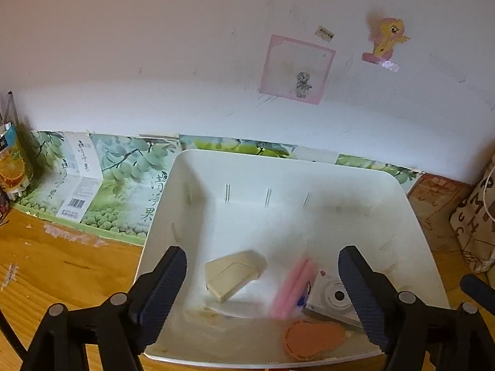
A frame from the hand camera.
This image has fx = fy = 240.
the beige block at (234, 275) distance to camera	25.3 cm
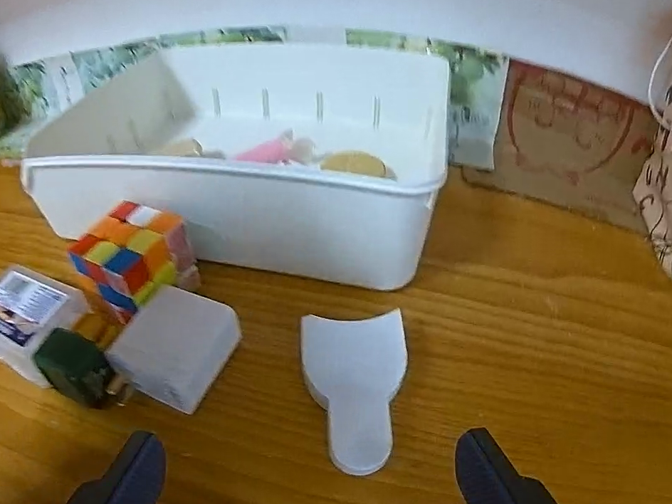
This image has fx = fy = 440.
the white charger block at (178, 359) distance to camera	21.2 cm
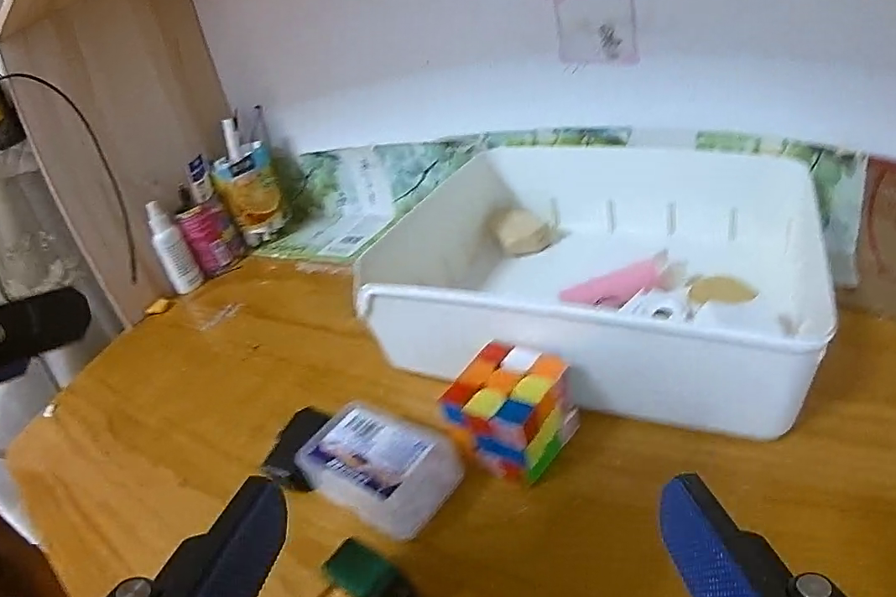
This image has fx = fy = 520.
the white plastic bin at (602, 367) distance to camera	29.0 cm
